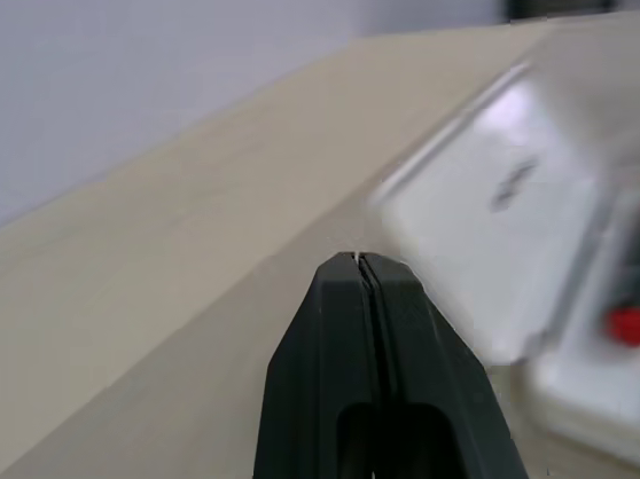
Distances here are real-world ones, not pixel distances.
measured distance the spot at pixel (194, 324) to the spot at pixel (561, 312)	20.3 cm
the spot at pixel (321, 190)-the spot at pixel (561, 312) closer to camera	the spot at pixel (561, 312)
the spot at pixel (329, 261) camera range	8.6 cm
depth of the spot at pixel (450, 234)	18.1 cm
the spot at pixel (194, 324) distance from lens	27.7 cm
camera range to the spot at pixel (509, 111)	24.4 cm
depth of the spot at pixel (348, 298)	7.2 cm
